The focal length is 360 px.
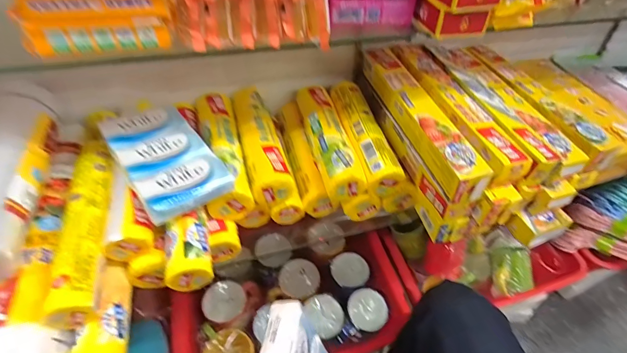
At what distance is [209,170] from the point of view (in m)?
0.429

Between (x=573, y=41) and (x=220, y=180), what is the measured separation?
0.829 meters

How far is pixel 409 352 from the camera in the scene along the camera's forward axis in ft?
1.588

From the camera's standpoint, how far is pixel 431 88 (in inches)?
20.59

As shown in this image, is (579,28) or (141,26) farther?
(579,28)

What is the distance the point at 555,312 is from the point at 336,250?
648mm

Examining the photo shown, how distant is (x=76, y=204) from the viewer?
1.425 feet

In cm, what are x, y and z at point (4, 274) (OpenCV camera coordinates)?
(-29.6, 9.3, 37.8)

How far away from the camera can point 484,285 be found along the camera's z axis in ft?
2.501

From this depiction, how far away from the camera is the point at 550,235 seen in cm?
48.4

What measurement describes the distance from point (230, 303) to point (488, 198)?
0.539 meters

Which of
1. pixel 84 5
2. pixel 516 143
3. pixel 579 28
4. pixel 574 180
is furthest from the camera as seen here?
pixel 579 28

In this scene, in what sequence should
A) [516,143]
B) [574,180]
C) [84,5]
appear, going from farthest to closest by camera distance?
[574,180] → [516,143] → [84,5]

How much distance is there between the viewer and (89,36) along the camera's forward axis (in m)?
0.337

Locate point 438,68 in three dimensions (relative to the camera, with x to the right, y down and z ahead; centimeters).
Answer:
(20.7, -17.9, 56.6)

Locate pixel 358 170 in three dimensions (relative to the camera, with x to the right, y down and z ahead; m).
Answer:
(0.061, -0.009, 0.467)

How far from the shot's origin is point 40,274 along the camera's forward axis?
15.42 inches

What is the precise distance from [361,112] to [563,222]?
34.3 cm

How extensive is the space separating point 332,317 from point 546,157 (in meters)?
0.488

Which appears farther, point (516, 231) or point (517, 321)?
point (517, 321)

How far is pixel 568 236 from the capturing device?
0.767 m

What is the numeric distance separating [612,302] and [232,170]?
1125 millimetres

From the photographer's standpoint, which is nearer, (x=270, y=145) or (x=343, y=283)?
(x=270, y=145)
